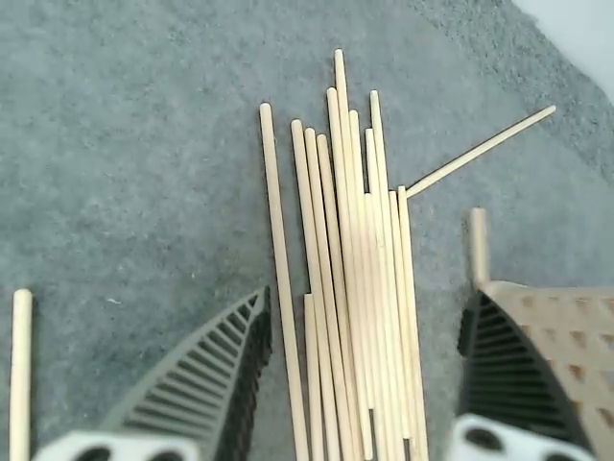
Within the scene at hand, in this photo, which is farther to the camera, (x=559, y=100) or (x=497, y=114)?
(x=559, y=100)

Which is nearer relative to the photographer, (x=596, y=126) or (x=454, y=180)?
(x=454, y=180)

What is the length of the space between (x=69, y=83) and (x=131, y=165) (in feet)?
0.13

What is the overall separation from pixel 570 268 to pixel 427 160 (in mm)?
162

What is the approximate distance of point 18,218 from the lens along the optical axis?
161 mm

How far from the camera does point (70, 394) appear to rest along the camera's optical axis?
0.529ft

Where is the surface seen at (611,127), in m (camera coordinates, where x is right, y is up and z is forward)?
(0.291, 0.100, 0.412)

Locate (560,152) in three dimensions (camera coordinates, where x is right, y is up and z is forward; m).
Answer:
(0.210, 0.066, 0.359)

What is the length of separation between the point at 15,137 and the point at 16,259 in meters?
0.05

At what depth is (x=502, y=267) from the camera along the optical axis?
0.30 meters

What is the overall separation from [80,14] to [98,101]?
38 mm

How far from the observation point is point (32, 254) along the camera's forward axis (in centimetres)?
16.2

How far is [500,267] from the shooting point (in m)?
0.30

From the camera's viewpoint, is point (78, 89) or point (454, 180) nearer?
point (78, 89)

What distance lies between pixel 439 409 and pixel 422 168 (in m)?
0.14

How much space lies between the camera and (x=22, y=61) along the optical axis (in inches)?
6.67

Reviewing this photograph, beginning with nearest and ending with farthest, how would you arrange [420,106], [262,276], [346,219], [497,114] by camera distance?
[262,276]
[346,219]
[420,106]
[497,114]

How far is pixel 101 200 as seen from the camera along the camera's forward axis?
17.7 centimetres

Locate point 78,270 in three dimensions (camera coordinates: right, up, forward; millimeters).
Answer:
(-88, -15, 169)

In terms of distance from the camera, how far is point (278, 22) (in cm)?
23.5

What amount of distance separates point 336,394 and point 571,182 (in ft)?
0.91

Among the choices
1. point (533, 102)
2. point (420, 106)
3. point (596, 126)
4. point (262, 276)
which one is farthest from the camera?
point (596, 126)

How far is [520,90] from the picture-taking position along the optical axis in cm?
34.3
